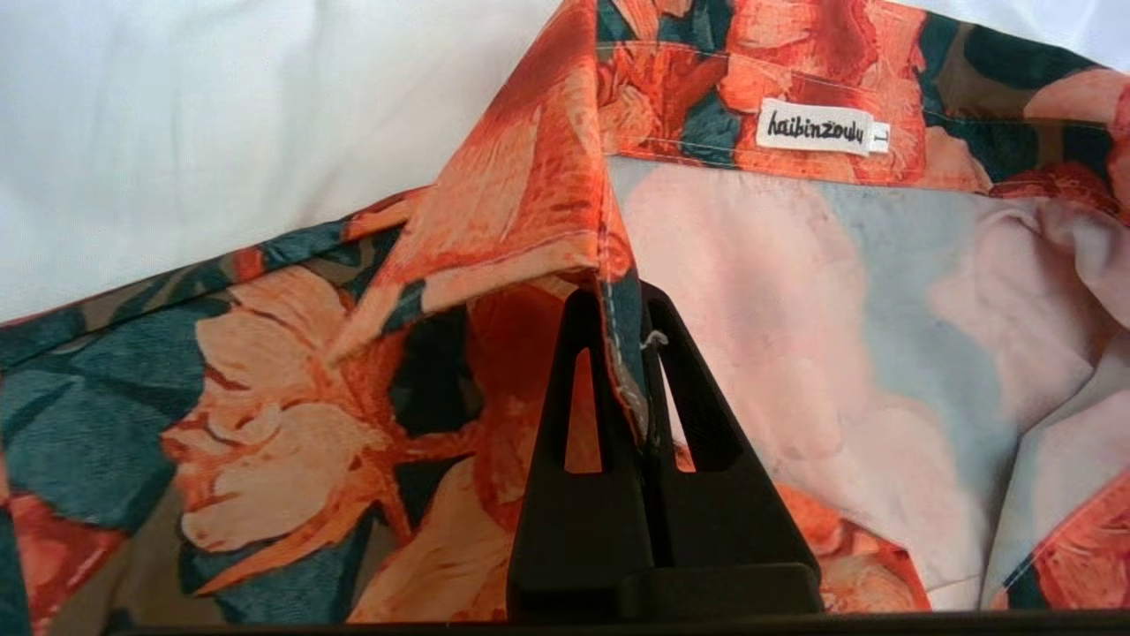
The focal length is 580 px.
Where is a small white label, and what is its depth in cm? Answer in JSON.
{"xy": [815, 127], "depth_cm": 18.2}
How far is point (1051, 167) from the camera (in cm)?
20.2
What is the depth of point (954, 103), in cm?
20.2
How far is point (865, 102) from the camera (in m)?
0.19
